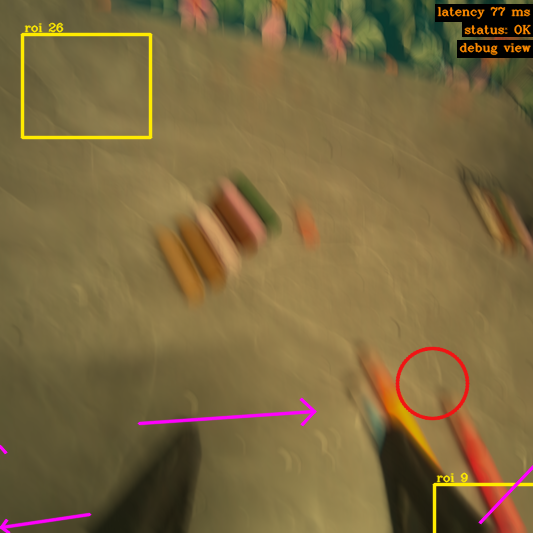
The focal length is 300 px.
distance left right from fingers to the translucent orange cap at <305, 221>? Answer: 0.6 inches to the right.
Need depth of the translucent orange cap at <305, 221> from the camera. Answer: 11.3 inches.
